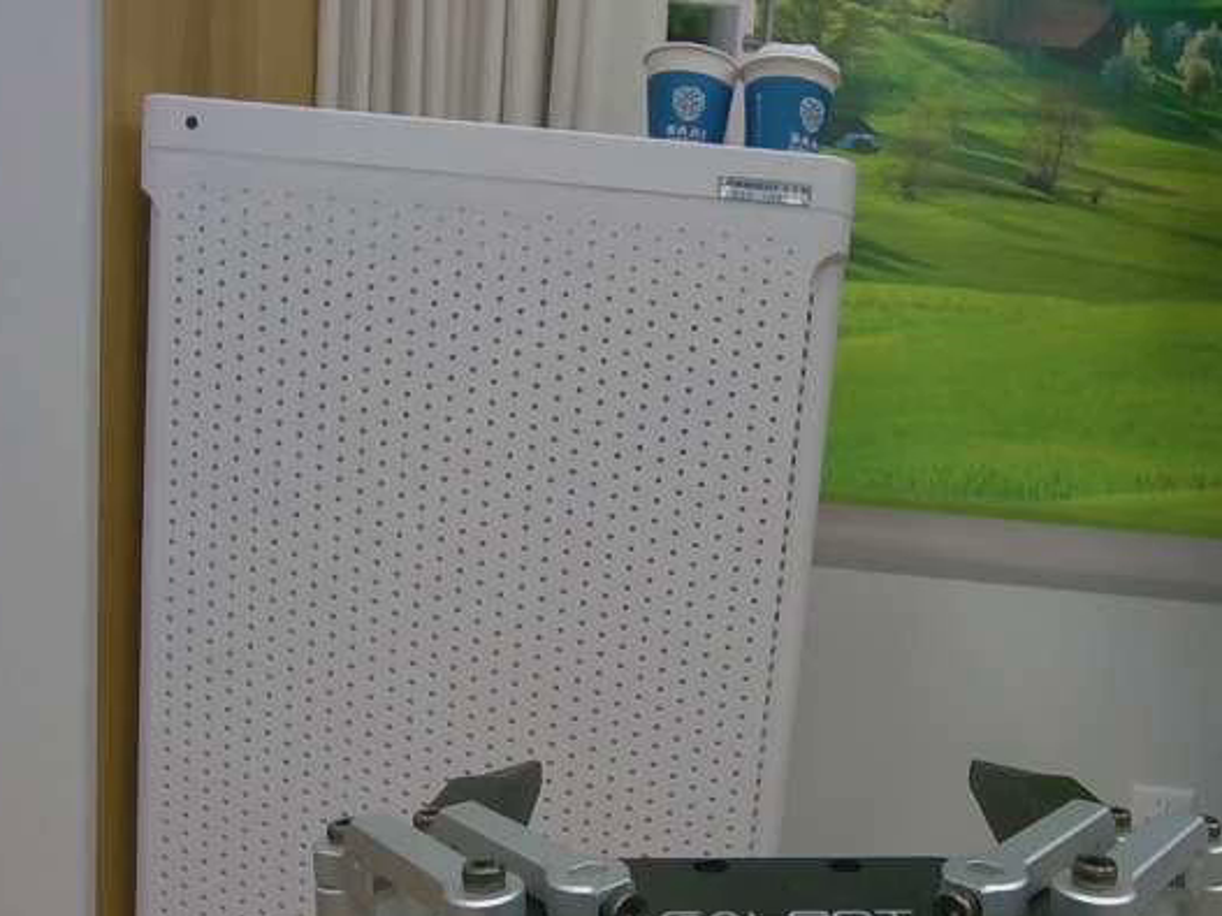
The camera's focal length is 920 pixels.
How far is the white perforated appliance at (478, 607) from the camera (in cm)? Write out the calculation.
True span ≈ 53.7 cm
Edge pixels: (145, 605), (801, 610)
Span in the image = √((801 − 145)² + (610 − 605)²) = 656 px
Depth = focal length × true span / span in the image = 920 × 53.7 / 656 = 75.3 cm
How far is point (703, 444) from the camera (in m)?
0.714
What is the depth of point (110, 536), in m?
0.738
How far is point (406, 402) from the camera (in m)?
0.718
